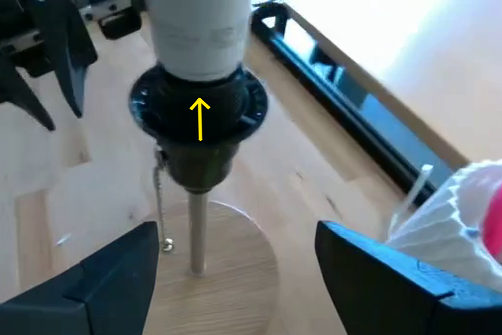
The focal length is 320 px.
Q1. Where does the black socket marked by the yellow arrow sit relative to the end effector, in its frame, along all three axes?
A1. left 1.4 centimeters; up 4.3 centimeters; forward 1.9 centimeters

